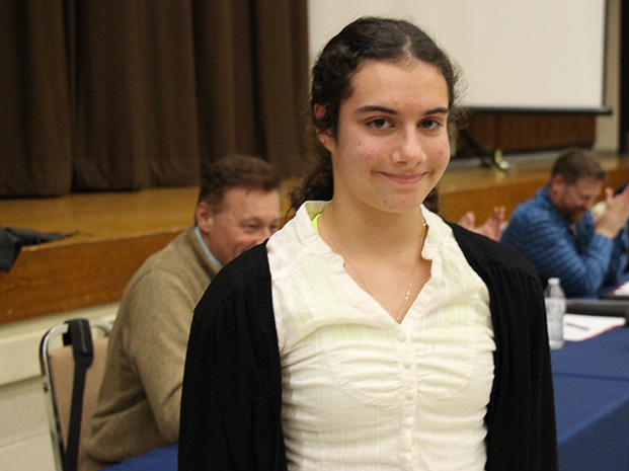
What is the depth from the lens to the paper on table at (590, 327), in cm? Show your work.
Edges: (563, 320), (624, 324)
Actual size across the view ≈ 18.6 cm
Apparent size = √((624 - 563)² + (324 - 320)²) = 61 px
Focal length ≈ 870 px
Distance = focal length · actual size / apparent size = 870 · 18.6 / 61 = 265.3 cm
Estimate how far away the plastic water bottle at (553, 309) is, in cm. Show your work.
Edges: (555, 277), (555, 350)
Actual size across the view ≈ 20.1 cm
Apparent size = 350 - 277 = 73 px
Distance = focal length · actual size / apparent size = 870 · 20.1 / 73 = 239.5 cm
